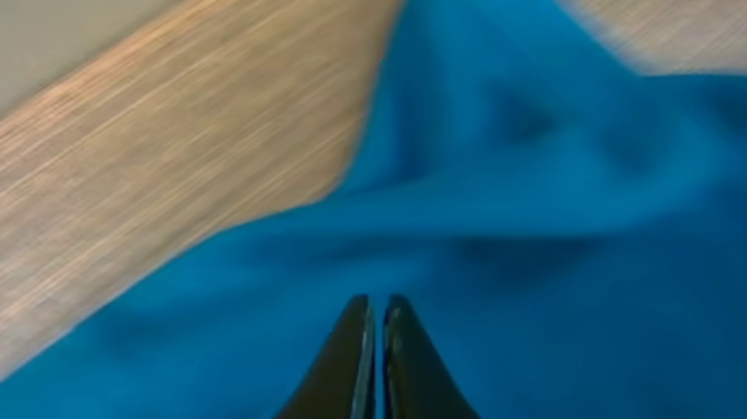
10 cm forward along the gripper axis — would that still leave it short of the cloth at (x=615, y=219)? Yes or no? No
left or right to line up w/ the cloth? Right
